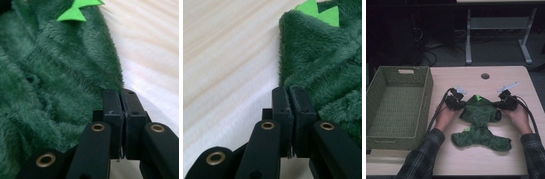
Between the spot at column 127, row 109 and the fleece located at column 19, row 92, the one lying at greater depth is the fleece located at column 19, row 92.
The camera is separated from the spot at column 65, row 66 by 101 mm.
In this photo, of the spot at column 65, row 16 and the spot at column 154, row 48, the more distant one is the spot at column 154, row 48.
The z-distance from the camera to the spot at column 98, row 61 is 95 mm.
